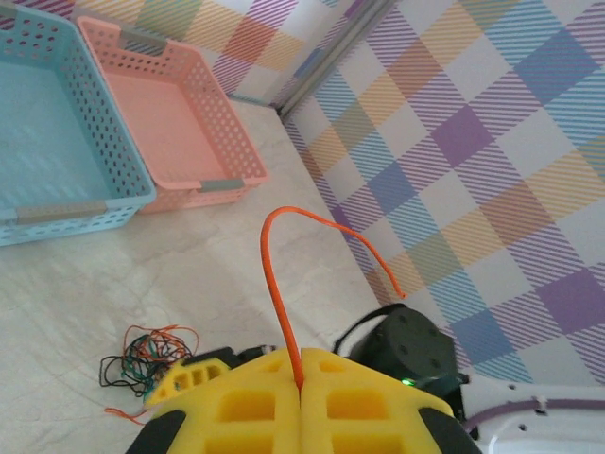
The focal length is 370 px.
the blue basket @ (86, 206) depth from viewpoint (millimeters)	371
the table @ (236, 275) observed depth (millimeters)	562
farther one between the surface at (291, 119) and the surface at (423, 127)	surface at (291, 119)
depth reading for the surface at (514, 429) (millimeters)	296
